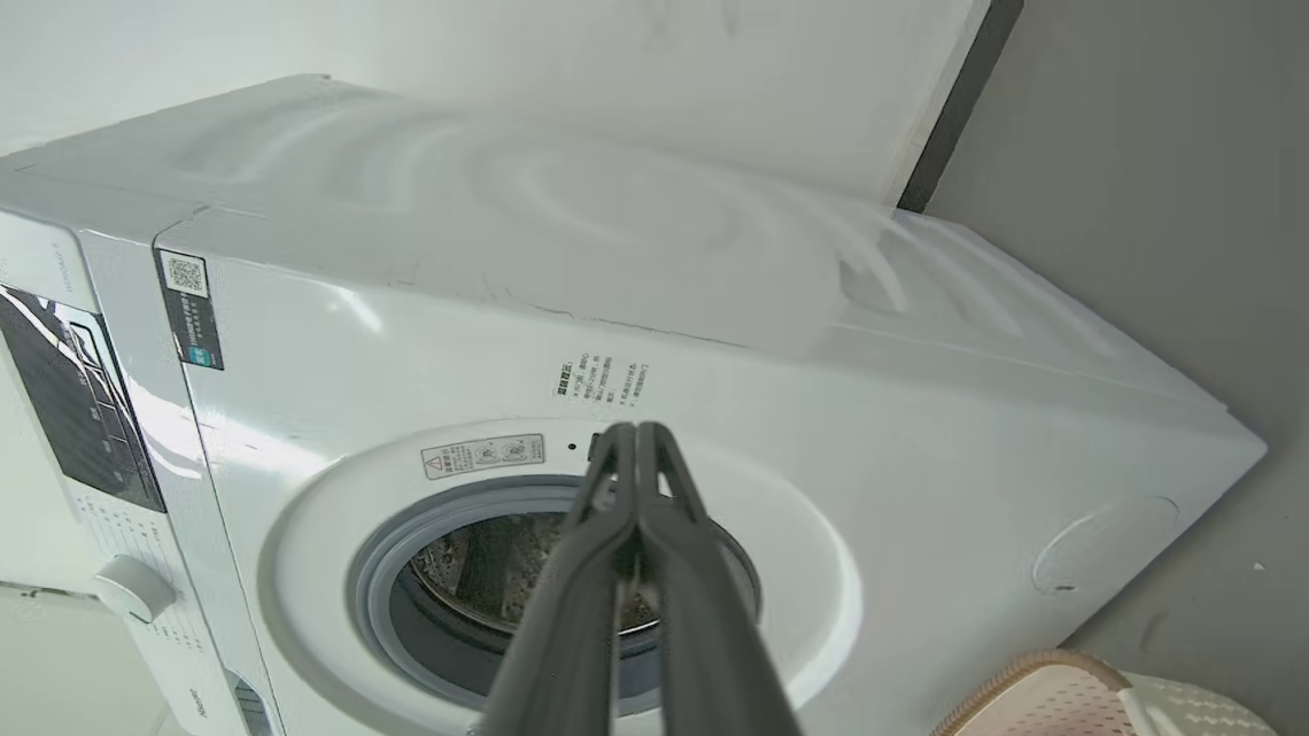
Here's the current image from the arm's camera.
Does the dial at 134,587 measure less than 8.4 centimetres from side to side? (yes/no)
yes

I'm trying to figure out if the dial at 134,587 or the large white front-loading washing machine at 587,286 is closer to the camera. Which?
the large white front-loading washing machine

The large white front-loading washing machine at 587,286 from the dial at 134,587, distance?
about 0.411 metres

